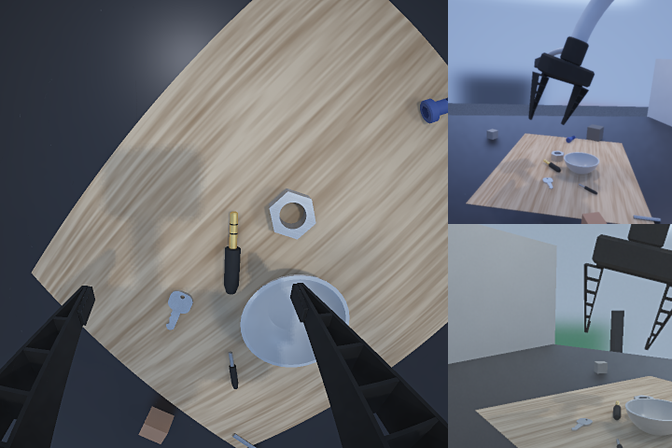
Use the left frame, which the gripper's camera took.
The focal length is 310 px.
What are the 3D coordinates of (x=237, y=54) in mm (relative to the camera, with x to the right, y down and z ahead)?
(12, -130, 213)

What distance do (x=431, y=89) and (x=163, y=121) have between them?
0.225 metres

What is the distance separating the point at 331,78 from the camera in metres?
0.208

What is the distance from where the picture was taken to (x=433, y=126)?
0.204 meters

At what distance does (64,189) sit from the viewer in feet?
0.858

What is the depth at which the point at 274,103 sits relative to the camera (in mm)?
219

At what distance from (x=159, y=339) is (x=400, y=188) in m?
0.261

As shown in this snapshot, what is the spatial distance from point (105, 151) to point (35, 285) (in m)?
0.181

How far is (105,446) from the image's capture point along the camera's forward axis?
367 mm

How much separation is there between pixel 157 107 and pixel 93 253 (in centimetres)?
14.7

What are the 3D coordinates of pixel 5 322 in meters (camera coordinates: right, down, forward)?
(-0.293, 0.135, 0.325)

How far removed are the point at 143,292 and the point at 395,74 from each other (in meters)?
0.292

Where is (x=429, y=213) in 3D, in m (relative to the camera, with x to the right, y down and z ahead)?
(0.176, -0.009, 0.223)

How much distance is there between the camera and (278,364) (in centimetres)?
24.2

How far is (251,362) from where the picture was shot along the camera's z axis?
281mm

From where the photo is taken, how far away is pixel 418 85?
198 millimetres

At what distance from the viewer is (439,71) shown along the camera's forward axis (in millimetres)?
191
